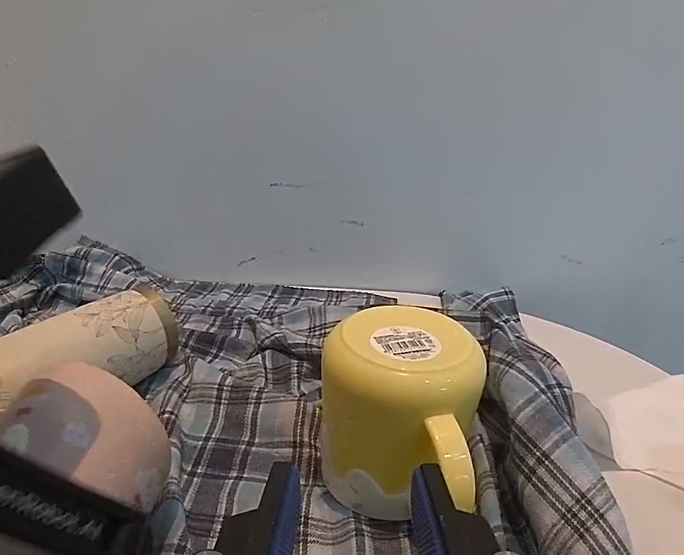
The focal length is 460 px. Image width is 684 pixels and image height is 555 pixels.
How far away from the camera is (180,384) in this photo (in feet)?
1.029

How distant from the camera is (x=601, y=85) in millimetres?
398

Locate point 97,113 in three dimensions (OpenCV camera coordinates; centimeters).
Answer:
(-27.0, -19.5, 44.4)

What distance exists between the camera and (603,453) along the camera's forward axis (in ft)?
0.793

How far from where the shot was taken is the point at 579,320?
49.5cm

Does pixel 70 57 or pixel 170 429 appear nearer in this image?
pixel 170 429

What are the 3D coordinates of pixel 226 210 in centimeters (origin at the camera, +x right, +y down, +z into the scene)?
(-12.3, -7.5, 48.3)

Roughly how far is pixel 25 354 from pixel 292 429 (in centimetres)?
17.8

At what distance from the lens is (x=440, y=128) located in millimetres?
436

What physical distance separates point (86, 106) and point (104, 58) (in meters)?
0.060

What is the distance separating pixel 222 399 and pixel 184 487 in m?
0.075

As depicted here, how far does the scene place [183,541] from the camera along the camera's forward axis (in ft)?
0.599

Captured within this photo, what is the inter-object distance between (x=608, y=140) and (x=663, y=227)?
127 millimetres

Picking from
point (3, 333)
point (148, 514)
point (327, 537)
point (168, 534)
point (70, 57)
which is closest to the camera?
point (148, 514)

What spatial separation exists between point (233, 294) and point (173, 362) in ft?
0.479

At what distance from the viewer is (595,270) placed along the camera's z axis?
0.472 m

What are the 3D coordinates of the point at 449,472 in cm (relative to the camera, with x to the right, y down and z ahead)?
(4.5, 8.0, 17.5)

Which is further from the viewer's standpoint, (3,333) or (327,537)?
(3,333)

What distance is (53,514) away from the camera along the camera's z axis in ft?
0.291

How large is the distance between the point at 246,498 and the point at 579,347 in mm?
343

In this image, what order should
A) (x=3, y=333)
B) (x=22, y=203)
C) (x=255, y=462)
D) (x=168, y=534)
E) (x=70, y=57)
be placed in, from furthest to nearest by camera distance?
(x=70, y=57)
(x=3, y=333)
(x=255, y=462)
(x=168, y=534)
(x=22, y=203)

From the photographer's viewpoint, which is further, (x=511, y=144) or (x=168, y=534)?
(x=511, y=144)

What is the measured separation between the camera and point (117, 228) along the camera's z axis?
0.495 metres
